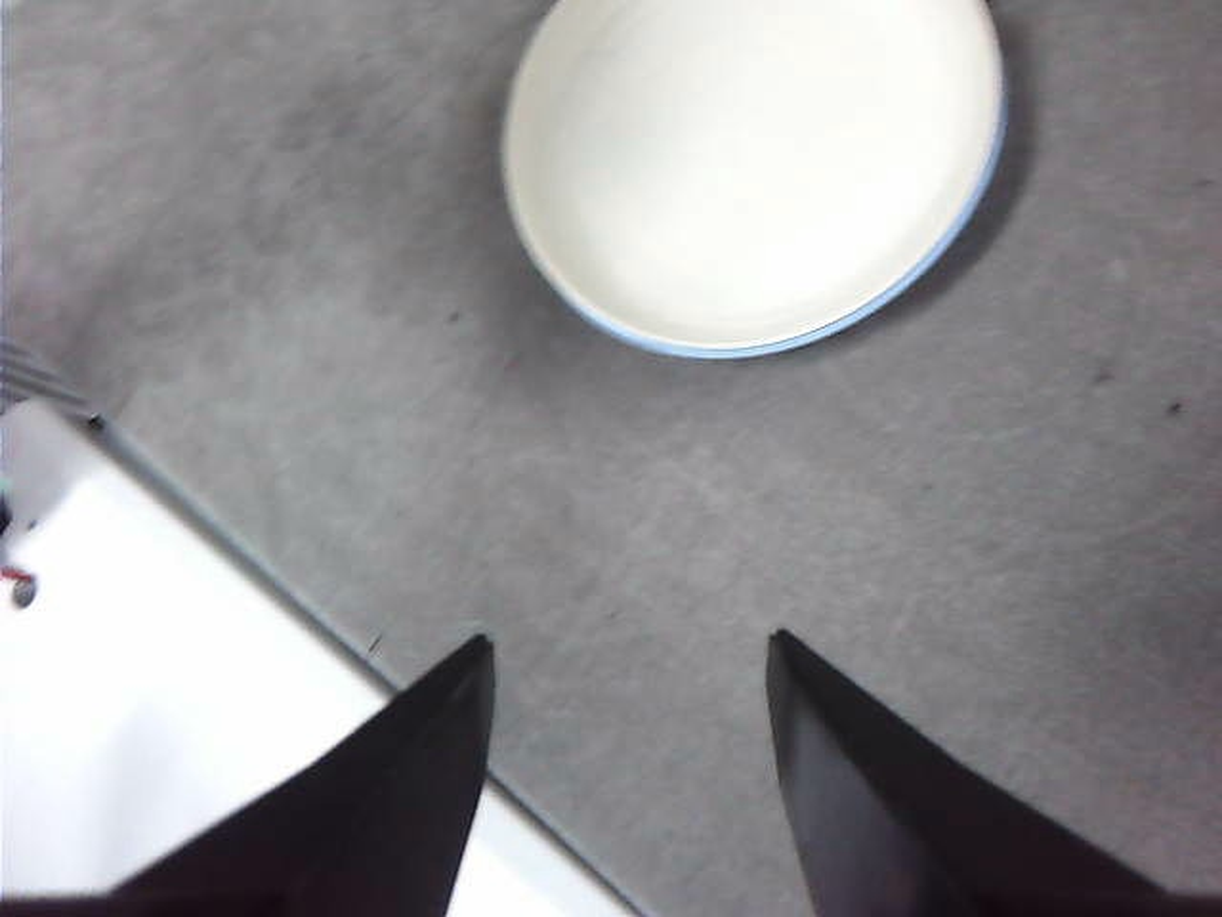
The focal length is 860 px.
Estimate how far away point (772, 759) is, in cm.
31.4
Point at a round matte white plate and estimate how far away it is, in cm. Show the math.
Pixel: (736, 172)
Edge pixels: (505, 178), (988, 178)
Size in the image = 988 - 505 = 483 px
Actual size ~ 19.9 cm
Depth = focal length * actual size / size in the image = 860 * 19.9 / 483 = 35.4 cm
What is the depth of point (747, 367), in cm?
35.5
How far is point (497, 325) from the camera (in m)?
0.405
